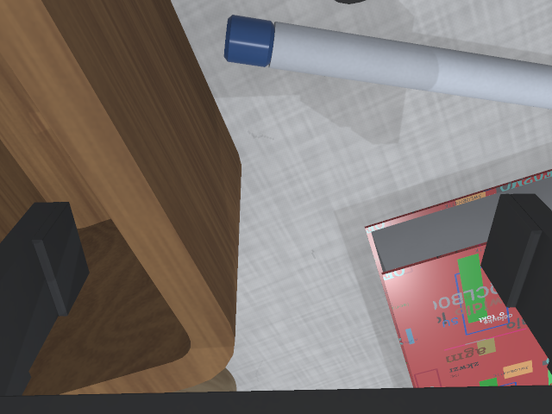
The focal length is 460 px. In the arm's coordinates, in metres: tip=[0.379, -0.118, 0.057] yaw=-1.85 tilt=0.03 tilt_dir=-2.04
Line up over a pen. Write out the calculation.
Pen: at (386, 62)
Where the gripper would land: (276, 156)
Gap right in the image ≈ 0.027 m
Gap up in the image ≈ 0.031 m
Image right, in the arm's axes = (cos(yaw), sin(yaw)) = (cos(-1.85), sin(-1.85)) = (-0.276, -0.961)
Image up, in the arm's axes = (-sin(yaw), cos(yaw)) = (0.961, -0.276)
Move = gap right × image right + gap up × image up = 0.027 × (-0.276, -0.961) + 0.031 × (0.961, -0.276) = (0.022, -0.035) m
New position = tip + move = (0.379, -0.118) + (0.022, -0.035) = (0.401, -0.153) m
Distance to move = √(0.022² + (-0.035)²) = 0.041 m
Already lined up (within 0.02 m)? 0.041 ≥ 0.02, so no
